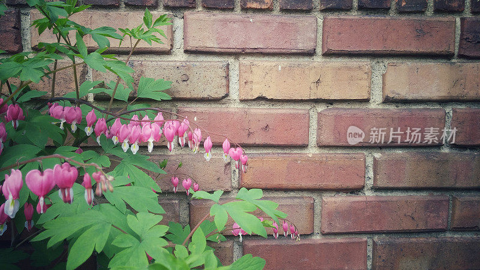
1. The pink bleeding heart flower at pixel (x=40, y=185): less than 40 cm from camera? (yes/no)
yes
